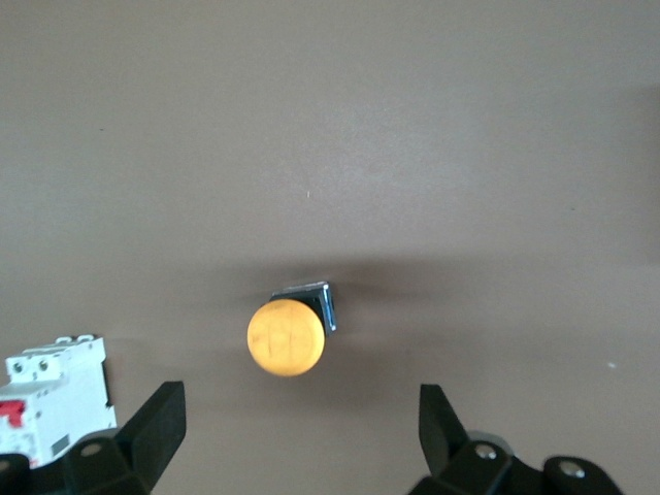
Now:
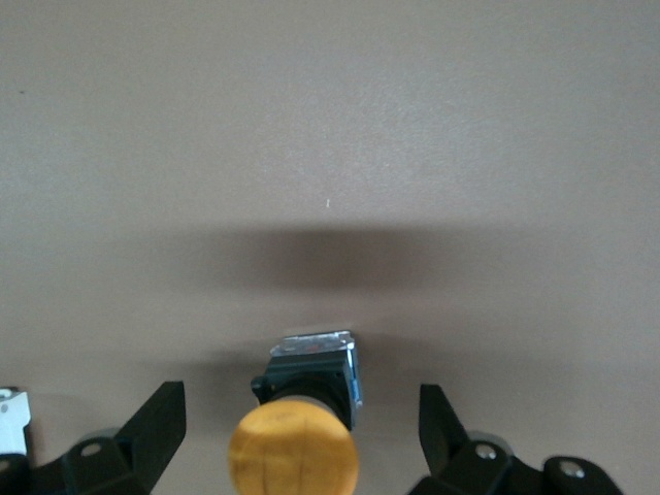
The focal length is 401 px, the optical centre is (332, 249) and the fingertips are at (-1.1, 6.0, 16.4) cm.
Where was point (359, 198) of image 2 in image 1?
[329, 190]
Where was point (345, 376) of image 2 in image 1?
[321, 302]
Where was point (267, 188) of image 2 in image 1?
[267, 186]
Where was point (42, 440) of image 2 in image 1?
[114, 374]
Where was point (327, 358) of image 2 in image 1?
[309, 291]
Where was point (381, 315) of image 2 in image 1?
[347, 269]
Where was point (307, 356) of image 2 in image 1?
[296, 292]
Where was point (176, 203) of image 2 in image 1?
[206, 199]
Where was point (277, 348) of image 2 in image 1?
[277, 292]
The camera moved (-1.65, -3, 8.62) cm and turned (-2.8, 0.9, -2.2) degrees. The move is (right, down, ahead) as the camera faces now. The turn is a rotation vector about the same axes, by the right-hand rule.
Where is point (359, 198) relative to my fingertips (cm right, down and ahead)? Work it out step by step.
Same point in image 1: (329, 190)
Lens distortion: small
With the camera's turn undone = (329, 190) rotated by (2.8, -0.9, 2.2) degrees = (325, 170)
Parallax in x = 325 − 359 = -34 px
Pixels from centre = 325 − 332 = -7 px
Depth = (focal length × move right − pixels from centre × move ahead) / parallax = (401 × (-1.65) − (-7) × 8.62) / (-34) = (-661.65 − (-60.34)) / (-34) = -601.31 / (-34) = 17.7 cm
Right of the camera = (x − centre x) × depth / focal length = (359 − 332) × 17.7 / 401 = 1.2 cm
Down from the camera = (y − centre y) × depth / focal length = (198 − 249) × 17.7 / 401 = -2.3 cm
From the fingertips = (right, down, depth) − fingertips = (1.2, -2.3, 17.7) − (-1.1, 6.0, 16.4) = (2.3, -8.3, 1.3) cm
Would closing now pinch that exact spot? no
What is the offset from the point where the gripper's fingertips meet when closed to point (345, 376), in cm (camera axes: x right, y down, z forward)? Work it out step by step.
Same point in image 1: (321, 302)
Lens distortion: small
With the camera's turn undone = (321, 302) rotated by (2.8, -0.9, 2.2) degrees = (313, 282)
Parallax in y = 282 − 376 = -94 px
Pixels from centre = 282 − 249 = 33 px
Depth = (focal length × move down − pixels from centre × move ahead) / parallax = (401 × (-3) − 33 × 8.62) / (-94) = (-1203 − 284.46) / (-94) = -1487.46 / (-94) = 15.8 cm
Right of the camera = (x − centre x) × depth / focal length = (345 − 332) × 15.8 / 401 = 0.5 cm
Down from the camera = (y − centre y) × depth / focal length = (376 − 249) × 15.8 / 401 = 5.0 cm
From the fingertips = (right, down, depth) − fingertips = (0.5, 5.0, 15.8) − (-1.1, 6.0, 16.4) = (1.6, -1.0, -0.6) cm
Would closing now pinch that exact spot? yes
